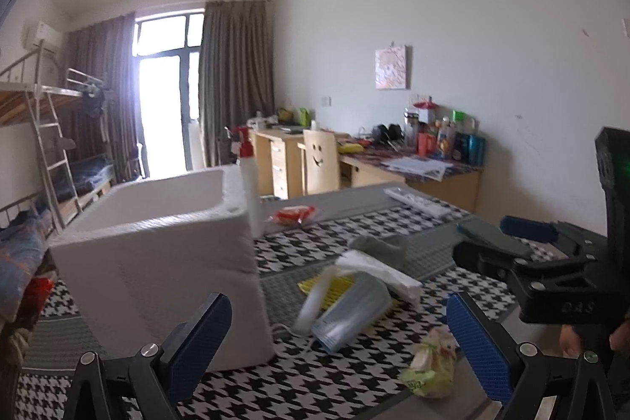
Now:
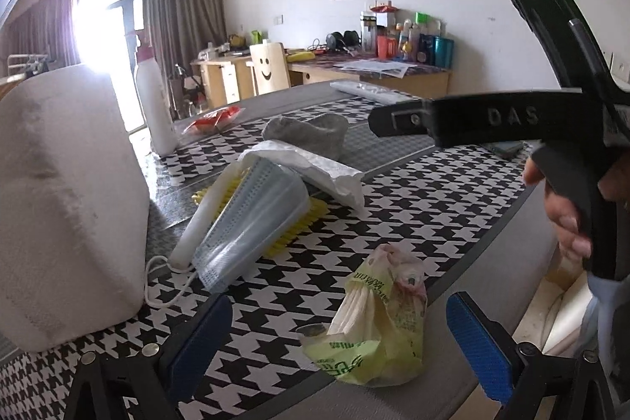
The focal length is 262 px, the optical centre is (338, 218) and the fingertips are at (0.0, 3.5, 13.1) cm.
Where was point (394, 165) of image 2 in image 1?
[437, 273]
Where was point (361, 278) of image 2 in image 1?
[425, 344]
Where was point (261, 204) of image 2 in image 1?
[364, 301]
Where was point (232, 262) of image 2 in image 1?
[346, 334]
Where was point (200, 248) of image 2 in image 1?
[319, 323]
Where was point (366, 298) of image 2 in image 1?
[428, 353]
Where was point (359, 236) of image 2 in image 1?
[417, 322]
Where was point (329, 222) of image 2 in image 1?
[398, 312]
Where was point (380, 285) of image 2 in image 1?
[435, 347]
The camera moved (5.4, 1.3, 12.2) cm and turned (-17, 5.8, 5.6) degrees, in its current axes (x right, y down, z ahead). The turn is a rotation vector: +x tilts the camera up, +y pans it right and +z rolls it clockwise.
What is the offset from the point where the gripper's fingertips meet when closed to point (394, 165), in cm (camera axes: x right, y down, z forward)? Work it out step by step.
Same point in image 1: (437, 273)
Lens distortion: too large to triangulate
Depth by eye ≈ 26.6 cm
Right of the camera ≈ 5.9 cm
Down from the camera ≈ -5.5 cm
Offset = (right, down, depth) − fingertips = (5.9, -5.5, 26.6) − (0.0, 3.5, 13.1) = (5.9, -9.0, 13.5) cm
Between the fingers? no
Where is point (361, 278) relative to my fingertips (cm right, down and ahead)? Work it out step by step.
Same point in image 1: (425, 344)
Lens distortion: too large to triangulate
Depth by eye ≈ 11.9 cm
Right of the camera = (x − centre x) × depth ÷ focal length = (361 − 338) × 11.9 ÷ 262 = 1.0 cm
Down from the camera = (y − centre y) × depth ÷ focal length = (278 − 218) × 11.9 ÷ 262 = 2.7 cm
Offset = (right, down, depth) − fingertips = (1.0, 2.7, 11.9) − (0.0, 3.5, 13.1) = (1.0, -0.8, -1.2) cm
Between the fingers? yes
